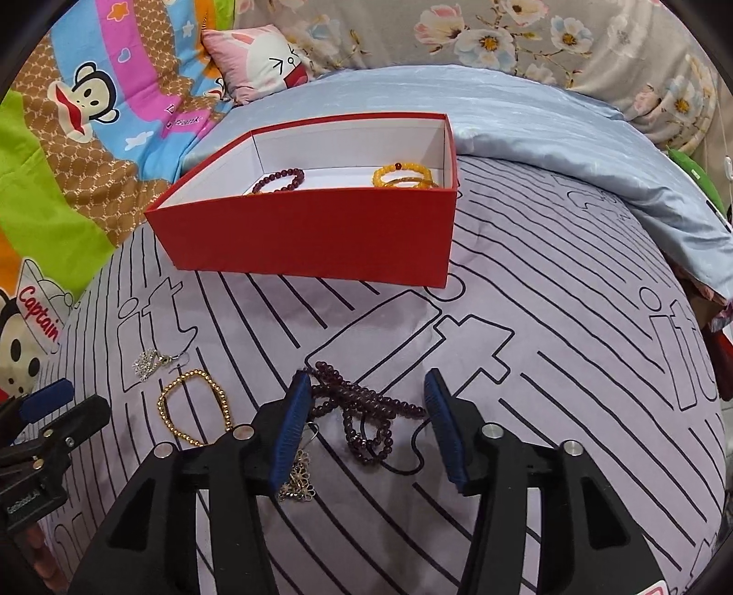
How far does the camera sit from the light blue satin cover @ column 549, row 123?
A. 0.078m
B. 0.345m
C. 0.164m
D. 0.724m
B. 0.345m
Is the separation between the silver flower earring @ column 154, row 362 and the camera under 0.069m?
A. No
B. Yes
A. No
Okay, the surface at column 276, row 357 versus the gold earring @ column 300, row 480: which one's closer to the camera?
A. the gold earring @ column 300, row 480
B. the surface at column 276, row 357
A. the gold earring @ column 300, row 480
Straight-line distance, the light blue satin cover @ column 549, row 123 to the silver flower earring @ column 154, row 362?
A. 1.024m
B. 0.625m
B. 0.625m
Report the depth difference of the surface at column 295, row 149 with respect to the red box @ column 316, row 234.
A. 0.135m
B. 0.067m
A. 0.135m
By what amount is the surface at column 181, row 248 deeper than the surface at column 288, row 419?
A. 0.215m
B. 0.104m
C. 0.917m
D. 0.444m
B. 0.104m
